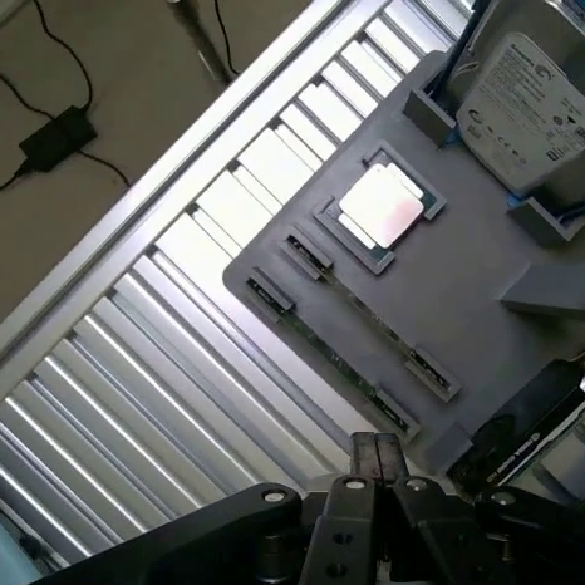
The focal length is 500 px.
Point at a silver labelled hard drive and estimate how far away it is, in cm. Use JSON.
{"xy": [570, 122], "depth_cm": 21.6}
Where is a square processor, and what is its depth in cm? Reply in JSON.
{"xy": [383, 203], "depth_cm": 30.7}
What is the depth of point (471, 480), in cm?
26.5
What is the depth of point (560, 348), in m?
0.321
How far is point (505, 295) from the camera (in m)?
0.318
